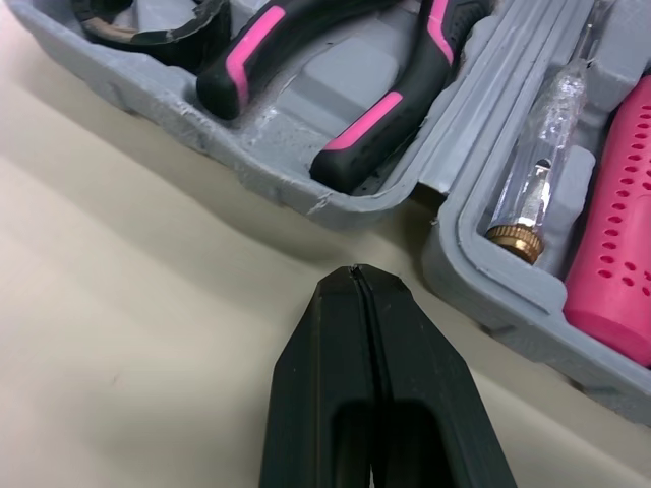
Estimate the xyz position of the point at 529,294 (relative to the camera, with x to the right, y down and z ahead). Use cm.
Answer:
(4.3, 1.0, 8.4)

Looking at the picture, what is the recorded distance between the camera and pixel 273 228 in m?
0.104

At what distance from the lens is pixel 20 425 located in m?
0.082

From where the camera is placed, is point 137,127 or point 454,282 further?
point 137,127

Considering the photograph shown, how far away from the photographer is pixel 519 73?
115 millimetres

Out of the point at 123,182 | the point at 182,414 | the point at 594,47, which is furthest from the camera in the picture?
the point at 594,47

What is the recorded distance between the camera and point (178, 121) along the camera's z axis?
0.319 ft

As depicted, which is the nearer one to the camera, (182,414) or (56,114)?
(182,414)

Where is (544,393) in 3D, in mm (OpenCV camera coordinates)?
(52, 35, 94)

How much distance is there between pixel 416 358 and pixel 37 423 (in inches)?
3.06

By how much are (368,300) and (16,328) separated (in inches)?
3.08

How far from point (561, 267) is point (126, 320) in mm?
110

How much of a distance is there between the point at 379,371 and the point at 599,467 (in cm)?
6.8

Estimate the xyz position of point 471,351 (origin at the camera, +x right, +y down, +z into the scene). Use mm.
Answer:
(35, 25, 97)

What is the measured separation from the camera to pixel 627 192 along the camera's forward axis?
0.104 meters

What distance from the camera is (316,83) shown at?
11.3cm

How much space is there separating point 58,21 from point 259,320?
9.6 cm

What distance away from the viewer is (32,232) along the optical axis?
9.9cm

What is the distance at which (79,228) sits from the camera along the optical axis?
0.329 ft

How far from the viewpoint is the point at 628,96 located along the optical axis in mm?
126

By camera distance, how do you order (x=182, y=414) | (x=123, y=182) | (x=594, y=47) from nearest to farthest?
(x=182, y=414) < (x=123, y=182) < (x=594, y=47)

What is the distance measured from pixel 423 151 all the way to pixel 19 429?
106 mm

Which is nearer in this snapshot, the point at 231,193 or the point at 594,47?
the point at 231,193
